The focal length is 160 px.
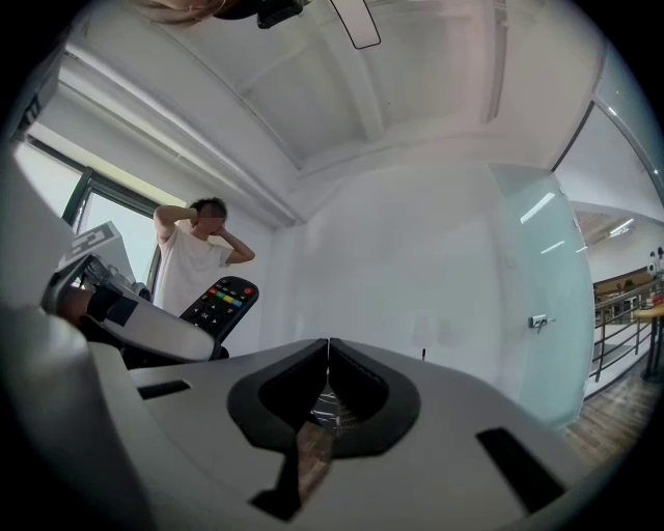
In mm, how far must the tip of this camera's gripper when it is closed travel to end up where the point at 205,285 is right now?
1112

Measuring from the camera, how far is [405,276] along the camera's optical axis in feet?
3.598

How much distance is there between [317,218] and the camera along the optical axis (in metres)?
1.604

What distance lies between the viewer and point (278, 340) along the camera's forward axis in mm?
1437

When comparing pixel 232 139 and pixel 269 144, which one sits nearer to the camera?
pixel 232 139

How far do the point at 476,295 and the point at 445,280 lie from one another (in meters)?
0.247

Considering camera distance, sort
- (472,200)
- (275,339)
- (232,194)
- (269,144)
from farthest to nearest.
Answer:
(269,144) > (275,339) > (232,194) > (472,200)

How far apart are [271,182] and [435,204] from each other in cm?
185.6

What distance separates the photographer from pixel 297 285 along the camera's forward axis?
149.9 cm

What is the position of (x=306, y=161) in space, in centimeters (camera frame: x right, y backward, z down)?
(-40.9, -216.0, -159.5)

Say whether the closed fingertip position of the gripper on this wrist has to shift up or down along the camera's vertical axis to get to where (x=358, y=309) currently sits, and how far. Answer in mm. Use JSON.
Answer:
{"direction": "down", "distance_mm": 304}

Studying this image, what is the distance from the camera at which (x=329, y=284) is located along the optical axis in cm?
135.2

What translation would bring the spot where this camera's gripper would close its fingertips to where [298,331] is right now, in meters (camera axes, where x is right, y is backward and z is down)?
(-0.315, -1.263, 0.574)

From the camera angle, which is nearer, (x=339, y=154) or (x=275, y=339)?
(x=275, y=339)

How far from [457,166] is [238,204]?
2.138 m

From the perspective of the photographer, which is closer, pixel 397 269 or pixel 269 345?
pixel 397 269

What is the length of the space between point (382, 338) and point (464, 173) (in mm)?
1571

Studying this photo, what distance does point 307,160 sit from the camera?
2.155 meters

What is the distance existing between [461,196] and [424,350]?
1.205 meters

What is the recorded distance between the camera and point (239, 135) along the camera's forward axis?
1.388 meters

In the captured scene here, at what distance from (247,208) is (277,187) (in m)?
0.617

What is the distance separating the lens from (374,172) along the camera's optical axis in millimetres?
1444

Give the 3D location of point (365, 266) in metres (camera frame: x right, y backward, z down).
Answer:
(0.265, -1.251, 0.017)

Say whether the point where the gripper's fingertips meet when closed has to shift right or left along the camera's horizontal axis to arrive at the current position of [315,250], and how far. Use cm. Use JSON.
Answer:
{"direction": "left", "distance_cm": 15.8}

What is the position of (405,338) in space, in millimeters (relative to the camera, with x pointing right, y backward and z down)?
(507, -984, 526)

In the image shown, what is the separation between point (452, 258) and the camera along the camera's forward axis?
0.970 metres

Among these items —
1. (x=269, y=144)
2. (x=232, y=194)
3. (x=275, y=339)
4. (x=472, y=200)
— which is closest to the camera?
(x=472, y=200)
